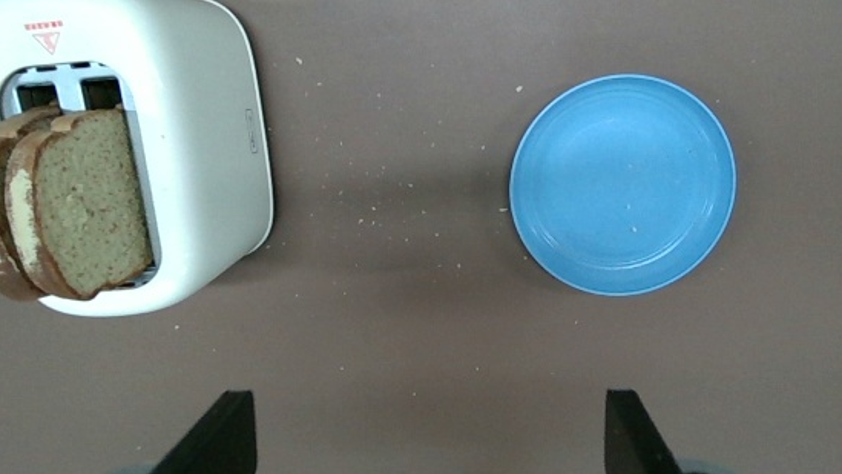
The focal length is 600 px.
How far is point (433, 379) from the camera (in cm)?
58.7
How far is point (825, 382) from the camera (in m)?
0.58
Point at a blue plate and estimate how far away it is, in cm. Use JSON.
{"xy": [623, 183], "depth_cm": 53.9}
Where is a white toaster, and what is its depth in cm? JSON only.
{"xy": [204, 141], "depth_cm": 41.3}
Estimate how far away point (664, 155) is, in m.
0.53
